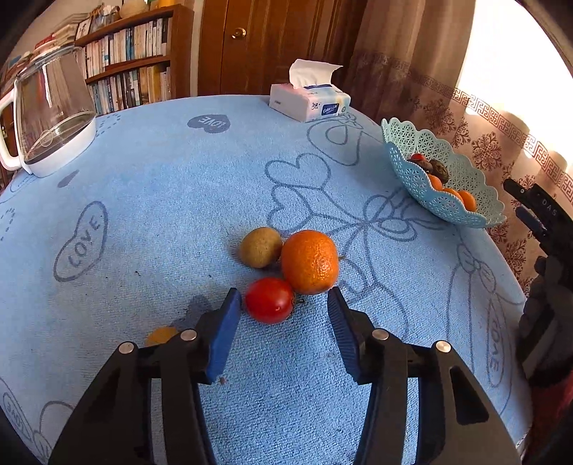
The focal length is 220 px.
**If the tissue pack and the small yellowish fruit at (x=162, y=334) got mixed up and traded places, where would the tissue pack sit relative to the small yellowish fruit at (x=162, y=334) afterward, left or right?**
left

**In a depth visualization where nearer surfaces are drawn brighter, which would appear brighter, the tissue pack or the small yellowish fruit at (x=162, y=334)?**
the small yellowish fruit

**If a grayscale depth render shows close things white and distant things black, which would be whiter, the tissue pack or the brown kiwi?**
the brown kiwi

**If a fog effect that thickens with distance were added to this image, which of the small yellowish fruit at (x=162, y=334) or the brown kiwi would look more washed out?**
the brown kiwi

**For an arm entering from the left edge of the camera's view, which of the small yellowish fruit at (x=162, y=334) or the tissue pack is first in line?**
the small yellowish fruit

